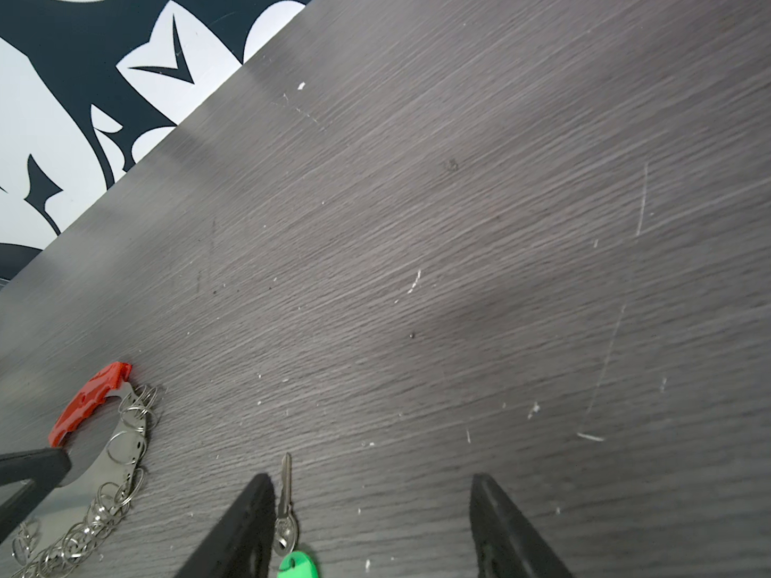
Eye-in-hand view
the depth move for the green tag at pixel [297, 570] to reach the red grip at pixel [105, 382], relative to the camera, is farther
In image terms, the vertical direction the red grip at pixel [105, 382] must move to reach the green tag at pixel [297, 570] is down.
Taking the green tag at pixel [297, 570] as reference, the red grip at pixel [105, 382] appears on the left side in the photo.
